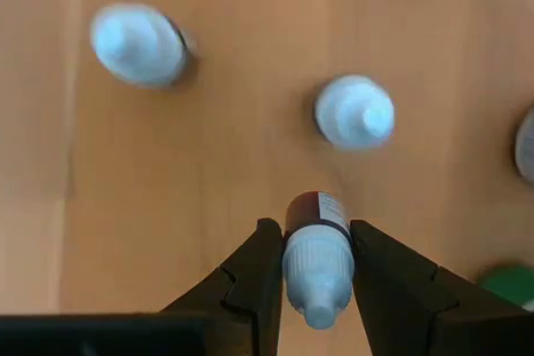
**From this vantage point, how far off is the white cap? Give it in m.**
It's 0.087 m away.

